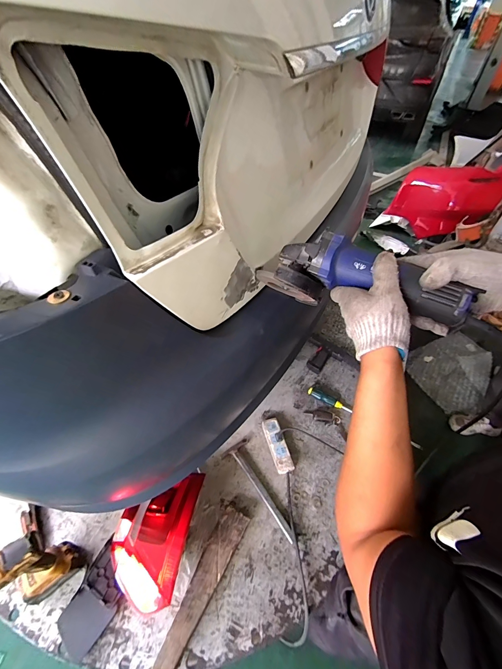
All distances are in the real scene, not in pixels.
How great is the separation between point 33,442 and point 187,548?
63.5 cm

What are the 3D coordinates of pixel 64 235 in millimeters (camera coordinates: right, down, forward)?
(-174, -92, 283)

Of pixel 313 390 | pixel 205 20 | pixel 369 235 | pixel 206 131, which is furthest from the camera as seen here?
pixel 369 235

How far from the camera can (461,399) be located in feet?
5.317

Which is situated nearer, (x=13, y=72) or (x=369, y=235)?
(x=13, y=72)

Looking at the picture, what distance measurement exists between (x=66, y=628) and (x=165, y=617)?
0.221 metres

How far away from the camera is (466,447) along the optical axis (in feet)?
4.525

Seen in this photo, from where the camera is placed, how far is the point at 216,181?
1.130ft

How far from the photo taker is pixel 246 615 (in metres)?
0.684

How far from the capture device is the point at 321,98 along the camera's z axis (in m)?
0.554

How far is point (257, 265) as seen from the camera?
1.494 feet

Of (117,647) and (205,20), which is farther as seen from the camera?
(117,647)

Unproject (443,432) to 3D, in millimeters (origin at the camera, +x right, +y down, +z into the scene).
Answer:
(978, 500, 1440)

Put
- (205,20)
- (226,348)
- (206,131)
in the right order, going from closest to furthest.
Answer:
(205,20), (206,131), (226,348)

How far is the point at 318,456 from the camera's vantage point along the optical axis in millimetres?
919

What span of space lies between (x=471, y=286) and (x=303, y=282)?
0.209m

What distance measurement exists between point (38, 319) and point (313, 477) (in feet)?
2.816

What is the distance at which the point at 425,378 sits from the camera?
5.549 feet

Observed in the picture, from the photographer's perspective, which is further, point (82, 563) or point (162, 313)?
point (82, 563)

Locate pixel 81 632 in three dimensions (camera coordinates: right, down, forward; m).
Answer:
(-0.383, 0.678, 0.664)

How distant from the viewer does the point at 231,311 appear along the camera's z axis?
0.439 meters

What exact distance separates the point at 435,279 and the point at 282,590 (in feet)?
2.629

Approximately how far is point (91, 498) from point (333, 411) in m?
0.777
